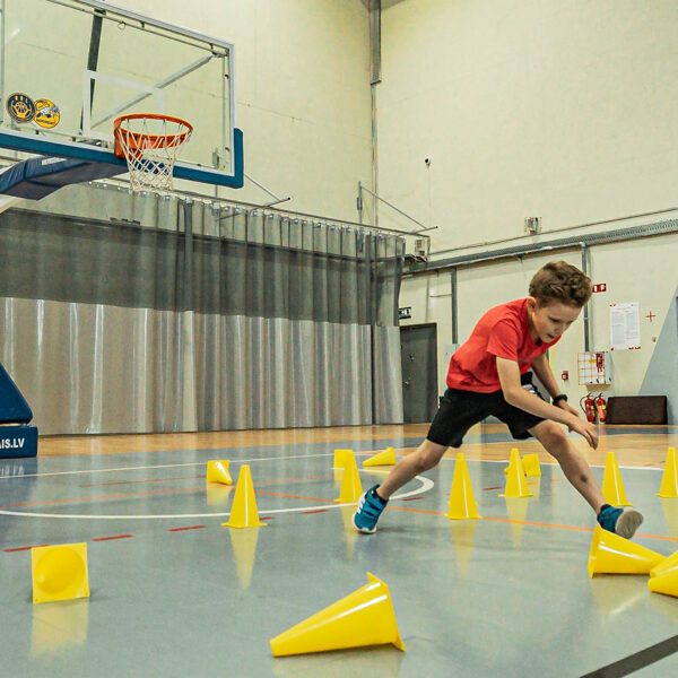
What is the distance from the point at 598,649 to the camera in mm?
1858

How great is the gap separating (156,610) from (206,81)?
6.55m

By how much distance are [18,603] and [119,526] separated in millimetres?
1462

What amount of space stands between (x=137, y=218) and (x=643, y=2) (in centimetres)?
1011

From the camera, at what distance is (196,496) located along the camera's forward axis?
4.96 metres

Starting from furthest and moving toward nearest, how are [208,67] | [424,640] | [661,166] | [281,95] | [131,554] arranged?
[281,95] > [661,166] > [208,67] > [131,554] > [424,640]

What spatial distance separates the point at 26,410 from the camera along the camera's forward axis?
7.95 metres

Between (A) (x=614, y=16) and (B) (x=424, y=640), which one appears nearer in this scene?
(B) (x=424, y=640)

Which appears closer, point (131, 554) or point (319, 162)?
point (131, 554)

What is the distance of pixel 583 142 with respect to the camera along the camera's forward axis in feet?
48.8

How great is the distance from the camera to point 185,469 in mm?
6809

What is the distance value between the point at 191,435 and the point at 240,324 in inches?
114

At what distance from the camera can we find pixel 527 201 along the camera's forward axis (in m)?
15.7

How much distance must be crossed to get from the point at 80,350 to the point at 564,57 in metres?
10.8

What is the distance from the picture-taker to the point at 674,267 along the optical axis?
1354 centimetres

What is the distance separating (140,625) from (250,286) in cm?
1364

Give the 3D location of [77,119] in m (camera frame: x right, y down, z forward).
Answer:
(-2.28, -1.91, 6.65)

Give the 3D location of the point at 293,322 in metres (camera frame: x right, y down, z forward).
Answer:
(-0.96, -0.34, 16.03)

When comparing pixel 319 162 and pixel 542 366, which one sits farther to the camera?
pixel 319 162

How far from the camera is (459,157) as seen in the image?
16891mm

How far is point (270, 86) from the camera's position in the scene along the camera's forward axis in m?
16.6

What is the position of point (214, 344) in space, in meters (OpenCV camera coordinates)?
(-2.40, 0.10, 14.69)

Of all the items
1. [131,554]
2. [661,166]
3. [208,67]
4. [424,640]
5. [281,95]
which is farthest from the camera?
[281,95]
